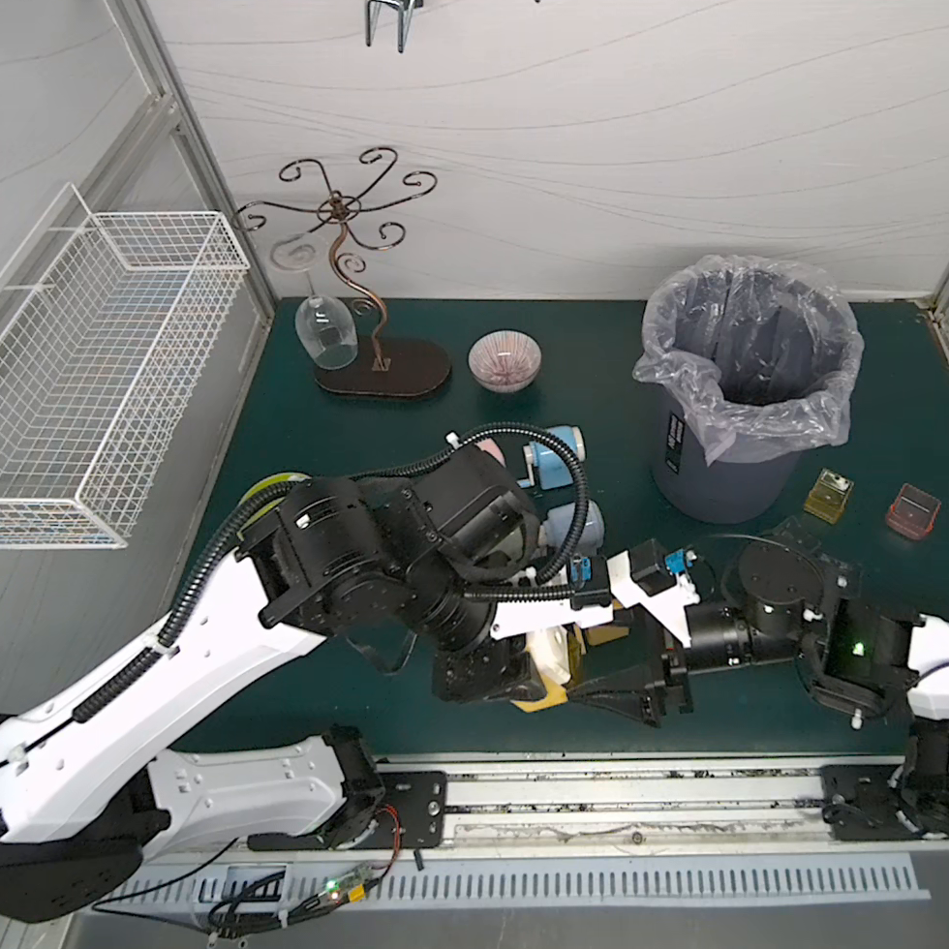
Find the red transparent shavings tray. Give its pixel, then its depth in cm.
(913, 513), 97.5 cm
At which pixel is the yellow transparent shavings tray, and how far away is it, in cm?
(829, 495), 99.5 cm
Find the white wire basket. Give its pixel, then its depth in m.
(50, 414), 0.698 m
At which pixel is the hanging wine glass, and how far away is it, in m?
(325, 330), 0.914 m
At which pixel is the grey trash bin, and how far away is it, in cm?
(689, 490), 98.0 cm
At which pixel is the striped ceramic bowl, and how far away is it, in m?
(504, 360), 1.135 m
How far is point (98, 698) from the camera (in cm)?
38.0
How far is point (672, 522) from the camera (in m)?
0.980
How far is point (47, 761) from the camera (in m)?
0.383
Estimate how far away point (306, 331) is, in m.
0.905
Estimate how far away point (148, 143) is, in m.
0.880
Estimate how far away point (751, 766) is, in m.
0.786
